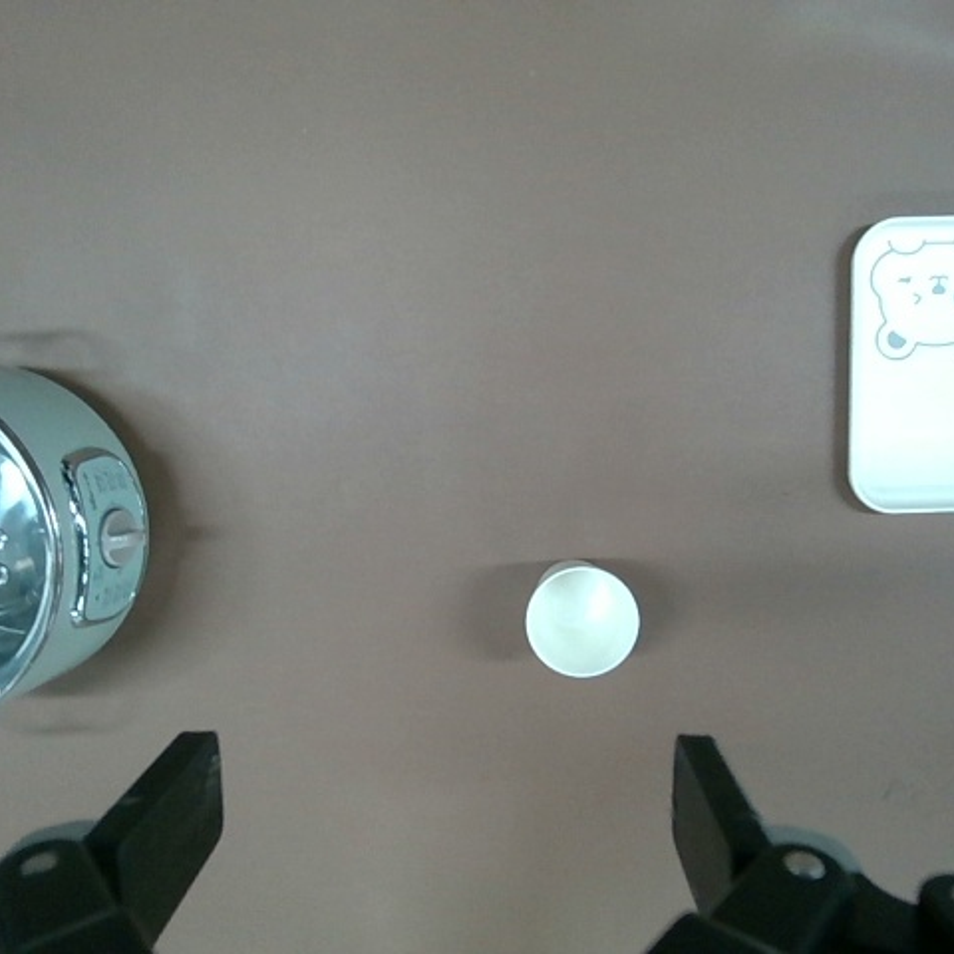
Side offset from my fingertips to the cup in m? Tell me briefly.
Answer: 0.07 m right, more or less.
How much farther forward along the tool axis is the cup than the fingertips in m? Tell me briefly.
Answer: The cup: 0.39 m.
